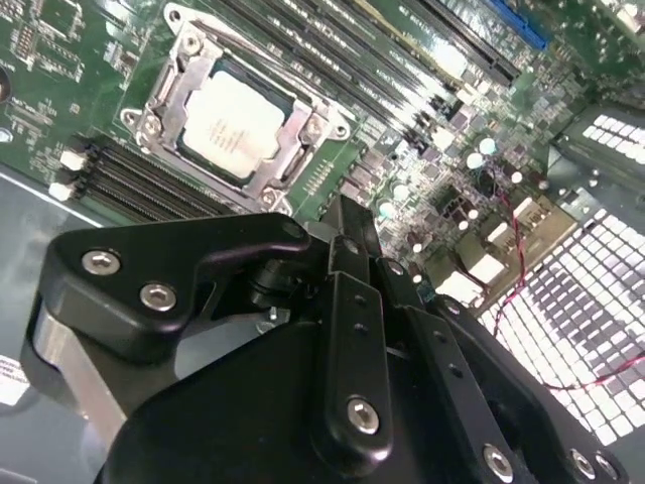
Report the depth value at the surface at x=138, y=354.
That's 6.7 cm.
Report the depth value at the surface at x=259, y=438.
That's 6.0 cm.
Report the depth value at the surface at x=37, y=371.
That's 7.6 cm.
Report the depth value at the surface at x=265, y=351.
That's 7.6 cm.
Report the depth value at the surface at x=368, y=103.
That's 20.2 cm.
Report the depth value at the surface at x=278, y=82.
That's 19.5 cm.
